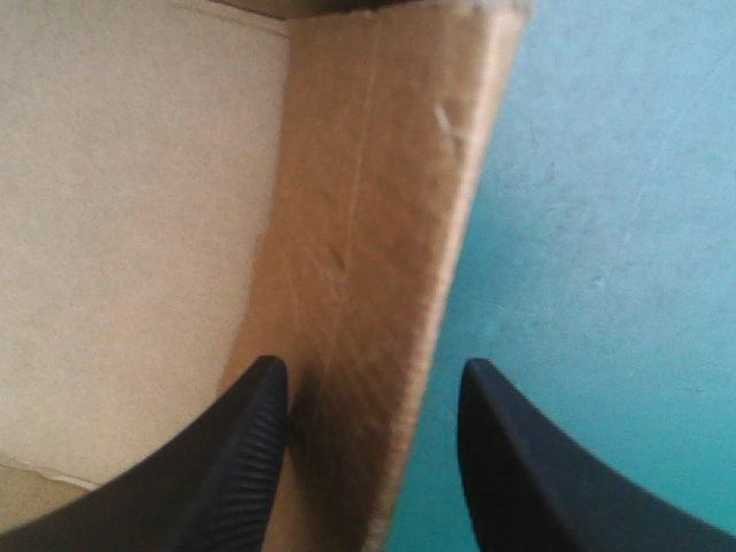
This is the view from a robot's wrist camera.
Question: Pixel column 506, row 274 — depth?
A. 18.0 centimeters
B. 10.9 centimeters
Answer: A

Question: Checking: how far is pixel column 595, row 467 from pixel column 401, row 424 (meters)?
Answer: 0.028 meters.

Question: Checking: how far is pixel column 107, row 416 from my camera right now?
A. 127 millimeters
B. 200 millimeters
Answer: B

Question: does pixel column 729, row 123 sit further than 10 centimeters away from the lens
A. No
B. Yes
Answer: B

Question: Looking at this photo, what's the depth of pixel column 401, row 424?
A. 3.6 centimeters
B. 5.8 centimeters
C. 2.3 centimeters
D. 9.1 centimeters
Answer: D

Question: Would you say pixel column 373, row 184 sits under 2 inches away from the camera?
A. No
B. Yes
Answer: A

